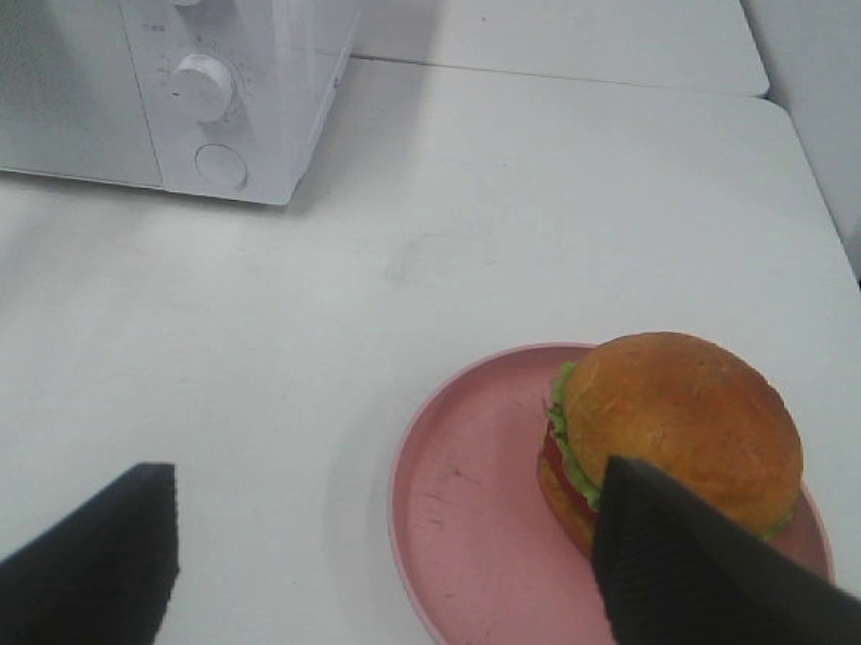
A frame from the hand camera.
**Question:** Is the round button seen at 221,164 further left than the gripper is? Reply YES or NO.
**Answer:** YES

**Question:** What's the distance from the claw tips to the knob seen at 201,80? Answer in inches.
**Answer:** Approximately 15.2 in

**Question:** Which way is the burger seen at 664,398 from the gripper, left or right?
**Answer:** Right

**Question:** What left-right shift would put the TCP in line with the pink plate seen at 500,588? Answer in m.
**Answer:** Right: 0.059 m

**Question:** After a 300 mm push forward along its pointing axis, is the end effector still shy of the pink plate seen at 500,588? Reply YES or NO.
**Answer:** NO

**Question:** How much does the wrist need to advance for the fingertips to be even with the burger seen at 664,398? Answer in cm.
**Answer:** Approximately 18.5 cm

